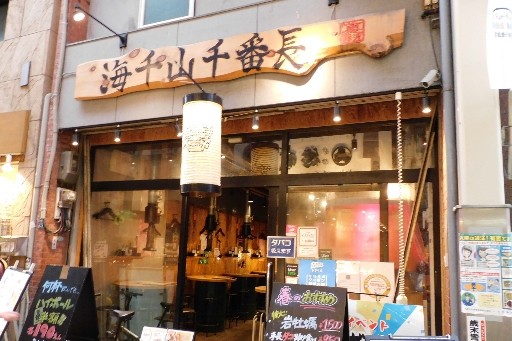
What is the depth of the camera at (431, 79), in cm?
301.8
